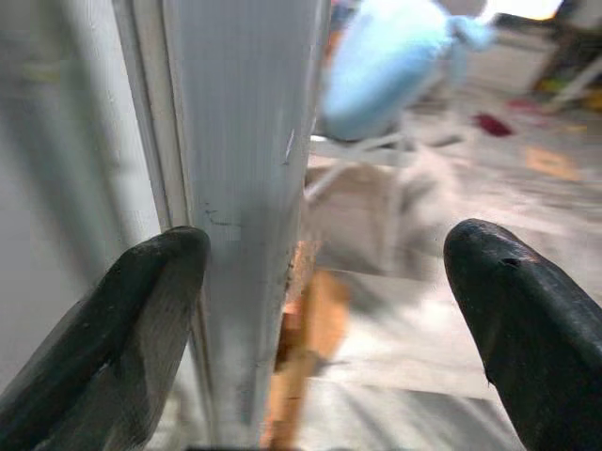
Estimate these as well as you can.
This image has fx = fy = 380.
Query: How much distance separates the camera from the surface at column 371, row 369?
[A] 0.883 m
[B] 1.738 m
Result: A
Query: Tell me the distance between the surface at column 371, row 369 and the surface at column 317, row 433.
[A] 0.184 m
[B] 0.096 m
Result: A
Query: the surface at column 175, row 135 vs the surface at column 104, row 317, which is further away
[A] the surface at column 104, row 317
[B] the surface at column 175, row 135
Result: B
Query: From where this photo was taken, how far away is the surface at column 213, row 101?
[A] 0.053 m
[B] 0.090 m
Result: B
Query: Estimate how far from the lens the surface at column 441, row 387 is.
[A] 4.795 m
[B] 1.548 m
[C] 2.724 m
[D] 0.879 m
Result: D
